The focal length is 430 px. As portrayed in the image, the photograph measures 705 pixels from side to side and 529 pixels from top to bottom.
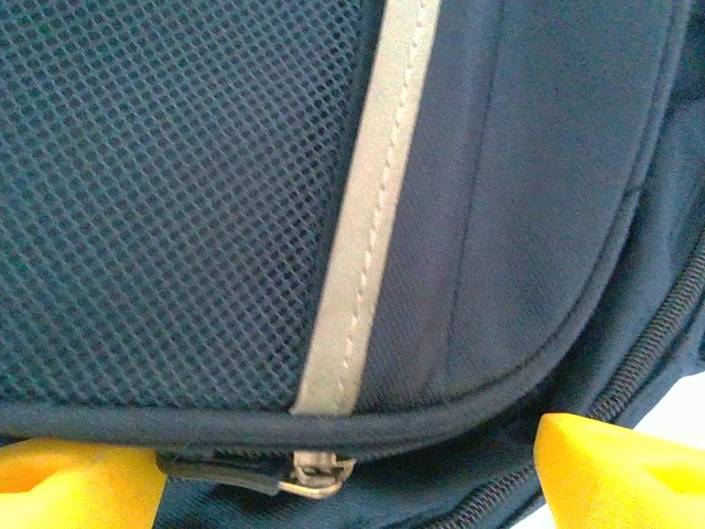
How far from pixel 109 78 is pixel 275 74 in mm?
30

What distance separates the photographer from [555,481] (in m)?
0.09

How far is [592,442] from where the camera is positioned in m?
0.08

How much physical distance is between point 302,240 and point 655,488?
6.8 centimetres

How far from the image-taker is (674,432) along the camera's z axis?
201 millimetres

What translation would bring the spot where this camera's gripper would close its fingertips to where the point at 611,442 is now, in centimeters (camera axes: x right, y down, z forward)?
(4.5, -0.4, -1.8)

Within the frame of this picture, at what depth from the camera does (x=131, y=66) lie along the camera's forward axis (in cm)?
7.9

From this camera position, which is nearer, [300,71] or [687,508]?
[687,508]

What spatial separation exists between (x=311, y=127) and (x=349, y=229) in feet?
0.07

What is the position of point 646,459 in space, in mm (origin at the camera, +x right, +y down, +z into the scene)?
(48, 32, 70)

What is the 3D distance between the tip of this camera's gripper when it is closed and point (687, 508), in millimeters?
57

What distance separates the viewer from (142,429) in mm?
69

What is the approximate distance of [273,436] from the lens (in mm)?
75

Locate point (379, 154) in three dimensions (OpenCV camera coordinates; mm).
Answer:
(5, -21, 83)

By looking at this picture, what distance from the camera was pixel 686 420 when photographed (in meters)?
0.20

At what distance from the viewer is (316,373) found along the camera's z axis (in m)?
0.08

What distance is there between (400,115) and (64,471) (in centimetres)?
8.4

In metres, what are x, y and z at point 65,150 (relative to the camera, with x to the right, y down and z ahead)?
(-0.050, -0.019, 0.073)

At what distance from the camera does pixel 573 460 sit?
0.08 meters

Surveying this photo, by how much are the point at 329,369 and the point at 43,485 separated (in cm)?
4.6
